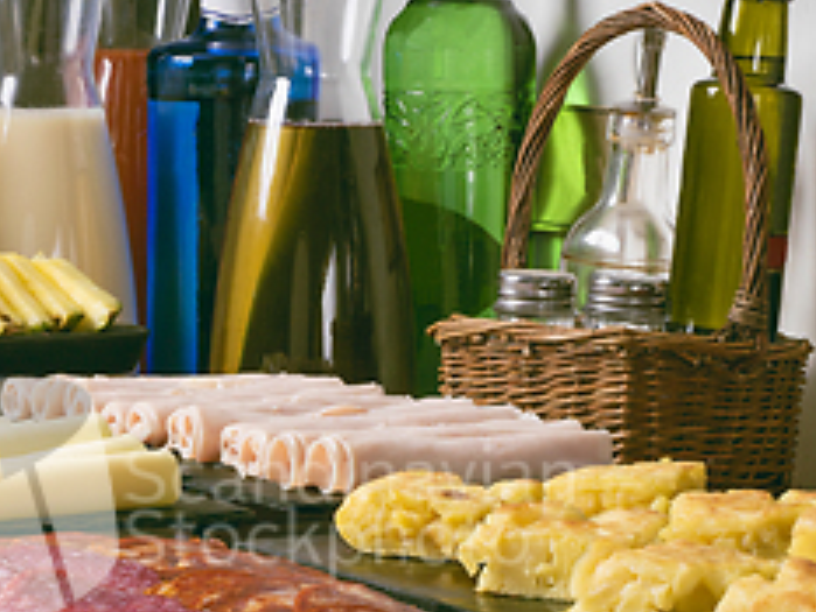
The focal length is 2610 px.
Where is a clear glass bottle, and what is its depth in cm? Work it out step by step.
Location: (628, 187)
Opposite edges: (583, 299), (663, 33)
Size in pixels = √((663 − 583)² + (299 − 33)²) = 278 px
Physical size ≈ 13.9 cm
Depth = focal length × physical size / size in pixels = 2610 × 13.9 / 278 = 130.5 cm
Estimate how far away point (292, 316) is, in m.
1.378
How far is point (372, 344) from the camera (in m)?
1.377
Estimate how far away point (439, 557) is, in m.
1.081
